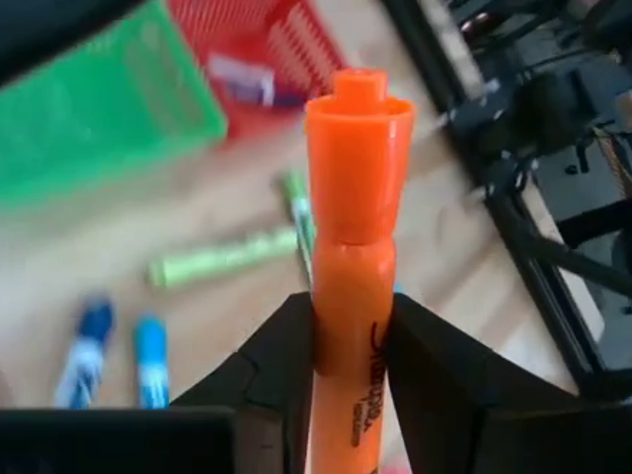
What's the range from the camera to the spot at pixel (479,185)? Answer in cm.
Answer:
61.2cm.
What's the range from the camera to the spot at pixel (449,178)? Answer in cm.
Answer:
58.4cm.
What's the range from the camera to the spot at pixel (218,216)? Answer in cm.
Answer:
34.6cm.
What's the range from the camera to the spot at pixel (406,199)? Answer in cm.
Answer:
50.9cm.
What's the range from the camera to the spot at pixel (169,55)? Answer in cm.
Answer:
30.5cm.
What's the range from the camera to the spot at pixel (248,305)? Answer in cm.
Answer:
33.9cm.
